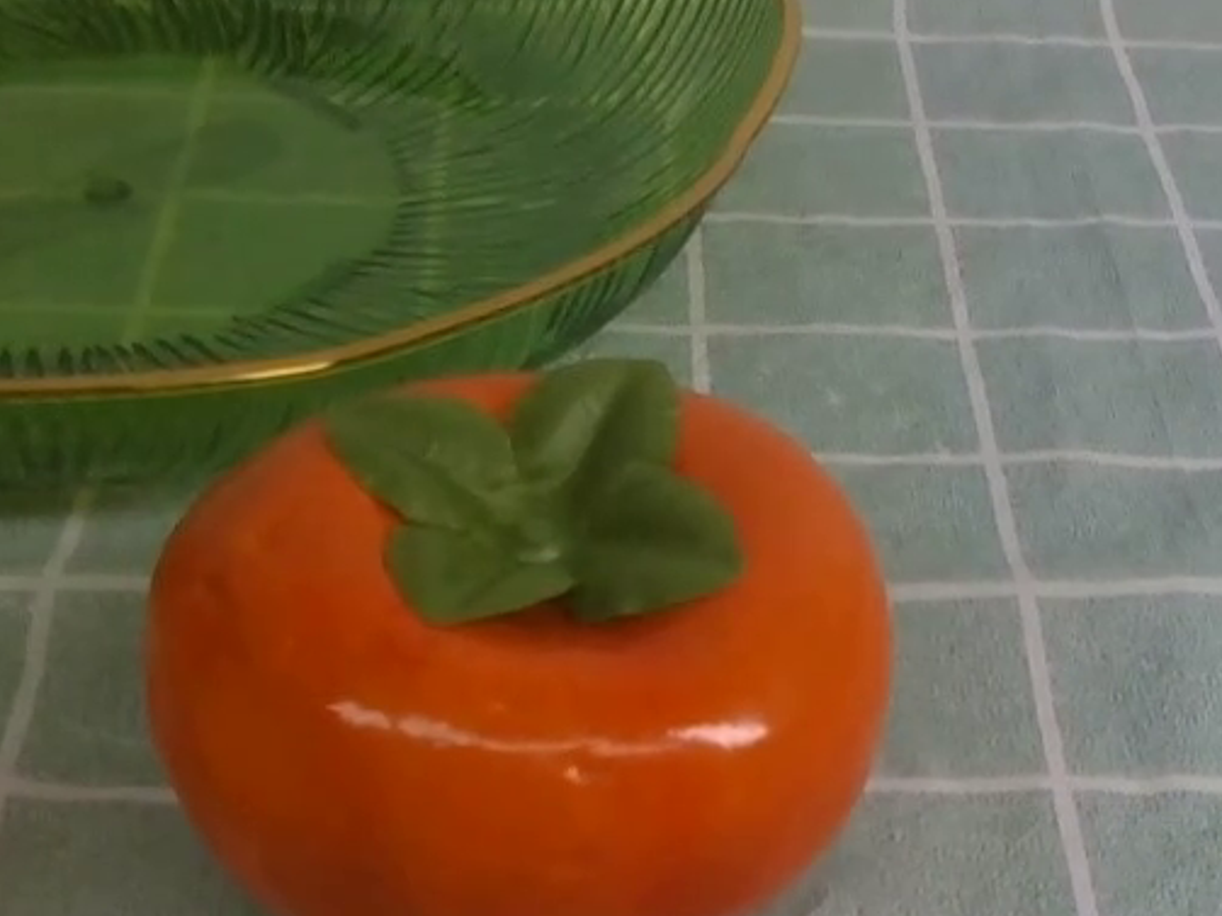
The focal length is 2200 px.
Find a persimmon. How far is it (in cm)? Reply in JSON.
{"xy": [513, 640], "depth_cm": 24.3}
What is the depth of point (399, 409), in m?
0.26
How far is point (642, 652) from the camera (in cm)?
24.5
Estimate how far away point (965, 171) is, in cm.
43.6
